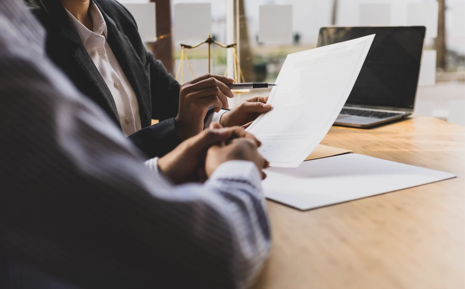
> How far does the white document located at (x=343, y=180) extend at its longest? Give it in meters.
0.29 meters
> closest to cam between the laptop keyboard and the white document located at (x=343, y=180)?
The white document
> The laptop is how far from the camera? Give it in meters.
1.47 meters
